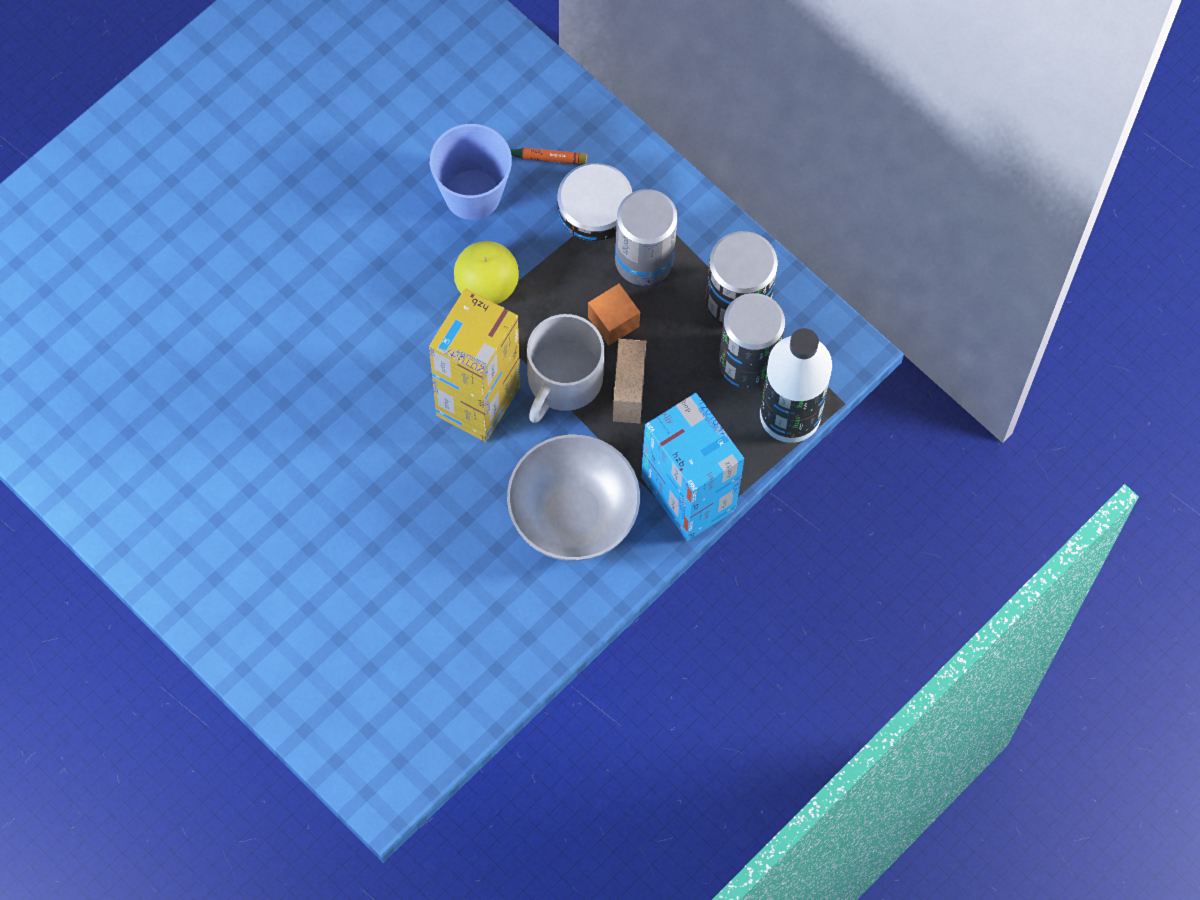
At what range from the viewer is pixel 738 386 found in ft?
11.20

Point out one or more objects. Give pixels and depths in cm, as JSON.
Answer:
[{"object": "cup", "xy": [471, 169], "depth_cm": 350.4}, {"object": "bowl", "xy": [573, 497], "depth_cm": 336.8}]

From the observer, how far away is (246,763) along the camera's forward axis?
4184 millimetres

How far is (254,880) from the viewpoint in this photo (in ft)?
13.54

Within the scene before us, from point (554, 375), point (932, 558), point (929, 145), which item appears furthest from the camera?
point (932, 558)

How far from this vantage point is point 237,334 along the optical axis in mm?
3435

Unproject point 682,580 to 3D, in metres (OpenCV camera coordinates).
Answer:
(0.115, 0.182, 4.283)

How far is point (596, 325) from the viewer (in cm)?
343.2

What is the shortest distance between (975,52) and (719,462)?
0.67 m

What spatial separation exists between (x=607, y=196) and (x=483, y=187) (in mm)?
146

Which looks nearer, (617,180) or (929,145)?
(617,180)

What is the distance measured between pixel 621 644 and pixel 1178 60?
4.040ft

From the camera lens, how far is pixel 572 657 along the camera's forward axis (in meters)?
3.31

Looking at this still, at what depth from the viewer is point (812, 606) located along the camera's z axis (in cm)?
427.2

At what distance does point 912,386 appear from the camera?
438.8 cm

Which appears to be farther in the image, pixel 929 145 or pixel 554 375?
pixel 929 145

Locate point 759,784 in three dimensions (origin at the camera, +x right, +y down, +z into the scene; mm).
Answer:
(217, 455, 4182)

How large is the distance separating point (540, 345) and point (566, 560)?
259 millimetres
